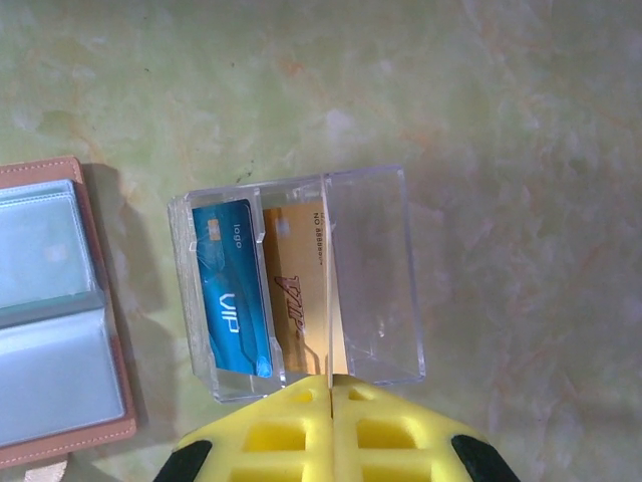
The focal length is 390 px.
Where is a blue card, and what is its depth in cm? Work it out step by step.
Location: (226, 250)
Opposite edges: (219, 203), (243, 372)
Size in the image = √((243 − 219)² + (372 − 203)²) = 171 px
Real size ≈ 8.7 cm
Distance from the camera = focal length × real size / size in the image = 390 × 8.7 / 171 = 19.8 cm
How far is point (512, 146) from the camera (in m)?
0.26
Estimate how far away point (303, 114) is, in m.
0.23
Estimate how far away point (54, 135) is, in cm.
21.2
